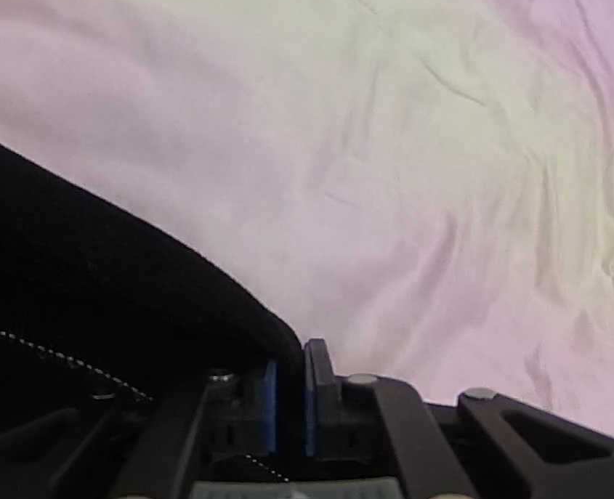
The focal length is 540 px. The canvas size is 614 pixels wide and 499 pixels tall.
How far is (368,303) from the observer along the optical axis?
24.7cm

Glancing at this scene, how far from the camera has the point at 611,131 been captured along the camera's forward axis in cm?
45.4

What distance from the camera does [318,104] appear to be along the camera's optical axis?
0.826 feet

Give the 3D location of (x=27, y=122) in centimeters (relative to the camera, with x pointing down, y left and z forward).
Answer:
(-4.5, 10.0, 17.3)

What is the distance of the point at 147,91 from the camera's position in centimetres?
20.3

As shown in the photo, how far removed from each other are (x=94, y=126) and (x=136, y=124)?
1.7 cm

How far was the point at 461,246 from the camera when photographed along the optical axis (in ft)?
0.963

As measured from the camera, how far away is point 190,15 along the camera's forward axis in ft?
0.735

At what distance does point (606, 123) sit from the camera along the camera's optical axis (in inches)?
17.72

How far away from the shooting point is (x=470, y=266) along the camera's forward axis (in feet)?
0.978

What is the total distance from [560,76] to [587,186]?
0.318 ft

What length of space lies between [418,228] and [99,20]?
0.591 ft

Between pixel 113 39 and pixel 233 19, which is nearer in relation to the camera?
pixel 113 39

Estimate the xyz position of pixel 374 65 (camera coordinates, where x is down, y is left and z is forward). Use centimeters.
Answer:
(-10.0, -3.7, 28.3)

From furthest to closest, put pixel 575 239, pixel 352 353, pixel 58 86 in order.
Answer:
pixel 575 239
pixel 352 353
pixel 58 86

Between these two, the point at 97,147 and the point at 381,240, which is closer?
the point at 97,147

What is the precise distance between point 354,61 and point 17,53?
6.62 inches

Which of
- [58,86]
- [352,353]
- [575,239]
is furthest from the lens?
[575,239]

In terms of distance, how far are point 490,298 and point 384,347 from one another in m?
0.095

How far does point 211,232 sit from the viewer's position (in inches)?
8.03

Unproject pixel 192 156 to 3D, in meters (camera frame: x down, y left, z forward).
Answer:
(-0.036, 0.044, 0.207)

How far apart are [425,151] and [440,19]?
0.369 ft

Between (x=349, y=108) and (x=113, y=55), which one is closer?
(x=113, y=55)
